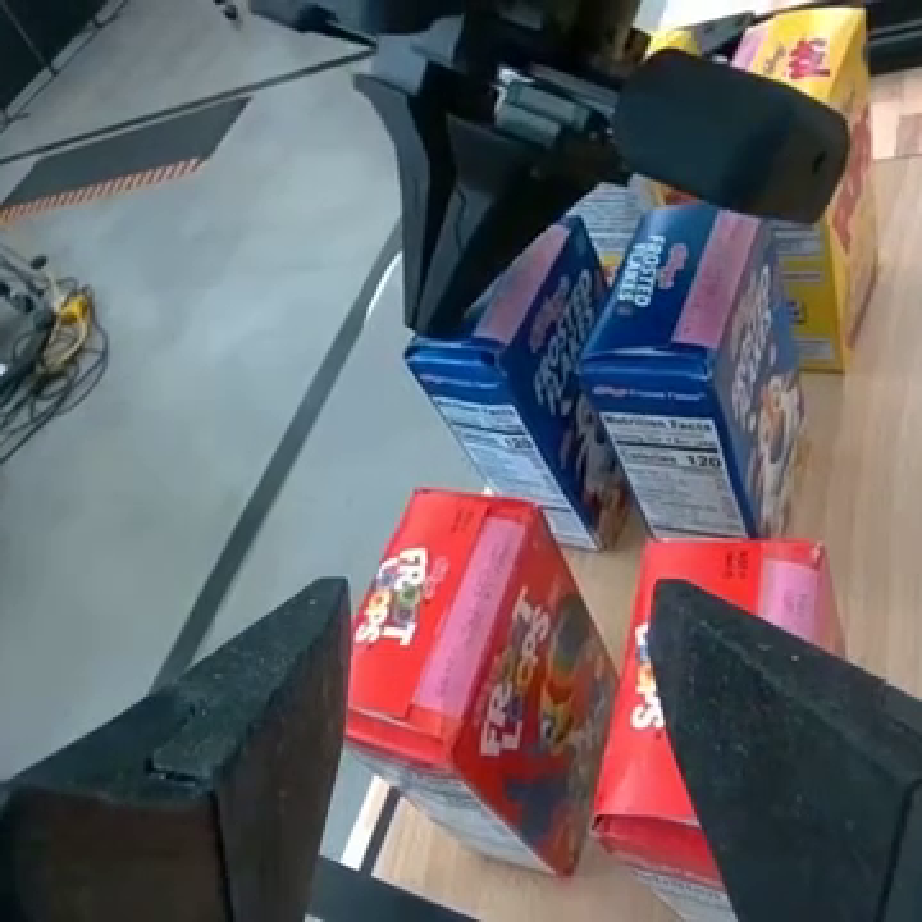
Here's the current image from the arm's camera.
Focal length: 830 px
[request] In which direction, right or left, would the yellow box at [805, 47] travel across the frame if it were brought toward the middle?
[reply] Left.
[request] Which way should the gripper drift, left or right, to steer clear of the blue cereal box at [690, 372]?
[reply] Left.
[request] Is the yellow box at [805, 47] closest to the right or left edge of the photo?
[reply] Right.
